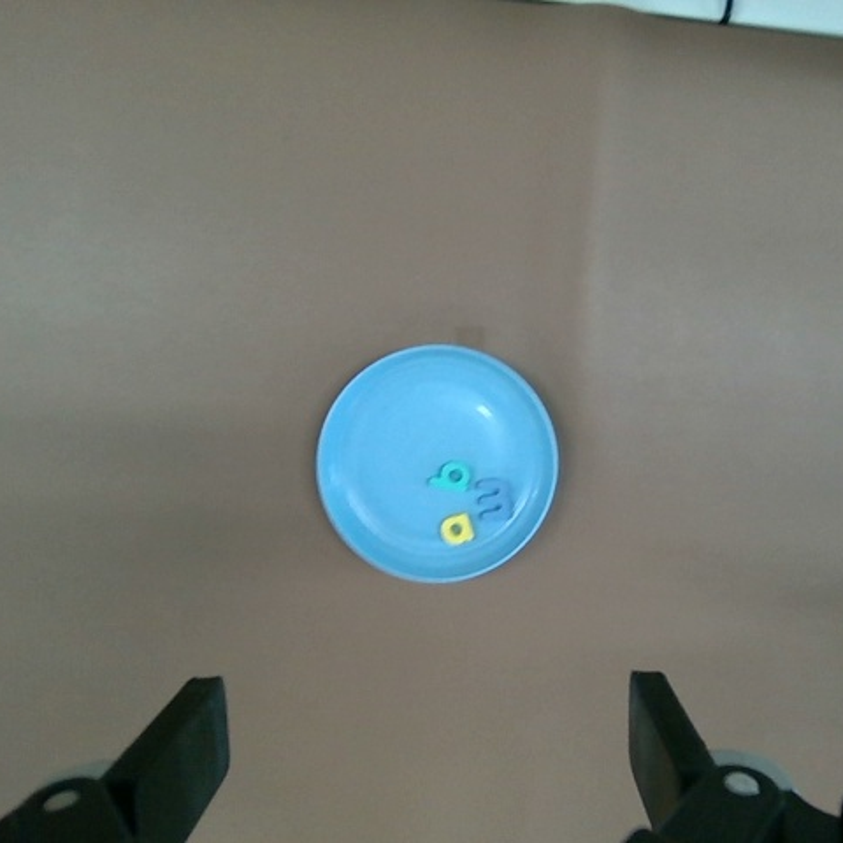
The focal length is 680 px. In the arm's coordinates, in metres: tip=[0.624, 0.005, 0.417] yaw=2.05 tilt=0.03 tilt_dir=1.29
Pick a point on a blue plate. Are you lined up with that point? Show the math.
Blue plate: at (439, 448)
Where the gripper would land: (450, 447)
Error right in the picture ≈ -0.009 m
Error up in the picture ≈ 0.000 m
Picture right, in the arm's axes = (cos(yaw), sin(yaw)) = (cos(2.05), sin(2.05)) = (-0.461, 0.887)
Picture up, in the arm's axes = (-sin(yaw), cos(yaw)) = (-0.887, -0.461)
Move = error right × picture right + error up × picture up = -0.009 × (-0.461, 0.887) + 0.000 × (-0.887, -0.461) = (0.004, -0.008) m
Goal = tip + move = (0.624, 0.005) + (0.004, -0.008) = (0.628, -0.003) m
Length of the move = √(0.004² + (-0.008)²) = 0.009 m
Lined up (within 0.02 m)? 0.009 < 0.02, so yes
